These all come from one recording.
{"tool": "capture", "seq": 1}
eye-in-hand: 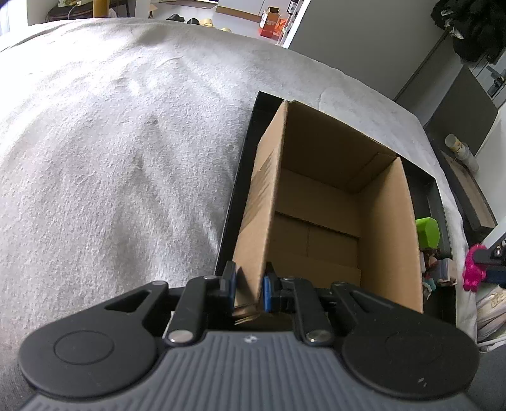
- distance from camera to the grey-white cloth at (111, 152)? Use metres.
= 0.241
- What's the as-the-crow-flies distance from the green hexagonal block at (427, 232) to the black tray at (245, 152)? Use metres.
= 0.281
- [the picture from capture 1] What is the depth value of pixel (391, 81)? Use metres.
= 1.311
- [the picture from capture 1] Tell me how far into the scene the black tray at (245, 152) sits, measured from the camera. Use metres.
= 0.258
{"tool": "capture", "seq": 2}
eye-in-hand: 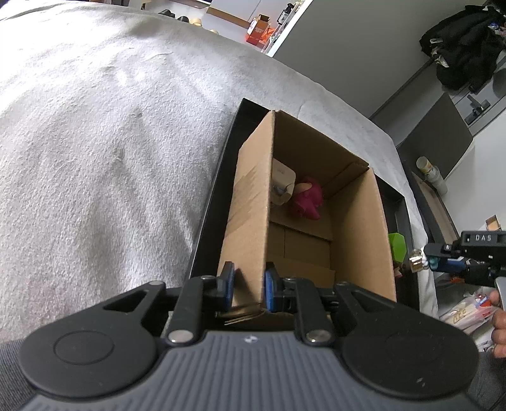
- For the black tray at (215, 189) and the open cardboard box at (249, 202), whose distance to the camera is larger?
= black tray
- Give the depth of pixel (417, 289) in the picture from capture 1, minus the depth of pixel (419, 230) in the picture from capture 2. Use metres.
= -0.329
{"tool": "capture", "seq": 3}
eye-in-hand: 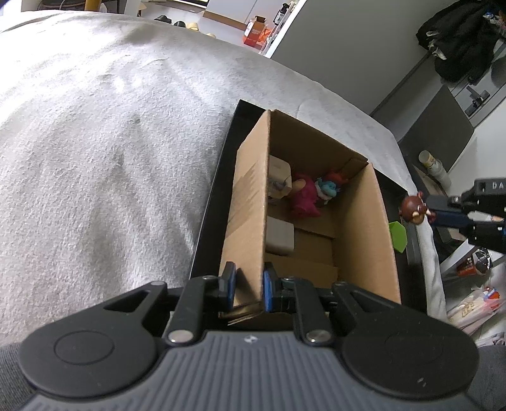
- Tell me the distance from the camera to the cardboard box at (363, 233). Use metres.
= 0.243
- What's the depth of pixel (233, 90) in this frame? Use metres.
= 0.412
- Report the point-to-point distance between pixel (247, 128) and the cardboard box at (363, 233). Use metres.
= 0.221
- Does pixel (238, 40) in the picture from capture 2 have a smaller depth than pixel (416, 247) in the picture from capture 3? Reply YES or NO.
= NO.
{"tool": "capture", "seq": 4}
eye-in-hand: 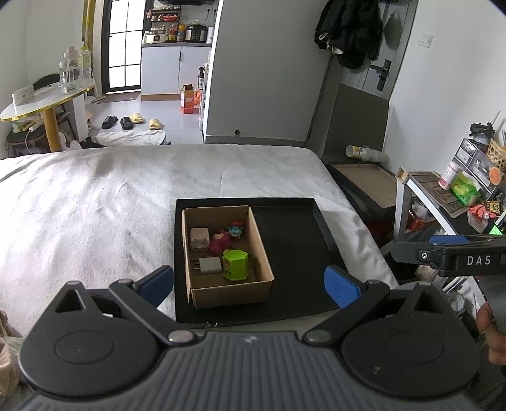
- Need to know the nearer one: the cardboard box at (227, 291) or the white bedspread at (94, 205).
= cardboard box
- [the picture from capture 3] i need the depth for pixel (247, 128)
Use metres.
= 0.339
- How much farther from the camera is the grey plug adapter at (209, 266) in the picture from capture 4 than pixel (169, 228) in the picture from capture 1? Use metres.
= 0.266
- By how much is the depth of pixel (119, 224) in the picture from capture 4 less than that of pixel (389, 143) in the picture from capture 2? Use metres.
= 0.130
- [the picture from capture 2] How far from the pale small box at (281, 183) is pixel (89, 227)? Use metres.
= 0.198
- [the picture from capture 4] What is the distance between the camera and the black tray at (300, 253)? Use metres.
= 0.585
